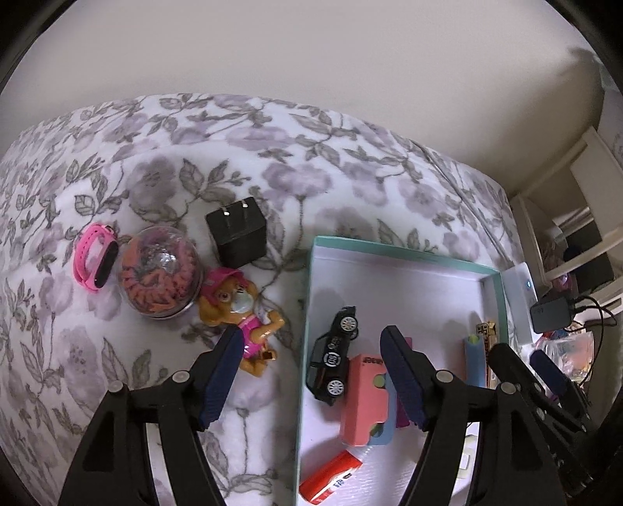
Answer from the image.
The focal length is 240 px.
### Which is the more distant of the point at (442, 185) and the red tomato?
not in frame

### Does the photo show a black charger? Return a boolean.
true

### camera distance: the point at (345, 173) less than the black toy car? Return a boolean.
false

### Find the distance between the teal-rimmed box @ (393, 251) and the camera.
19.7 cm

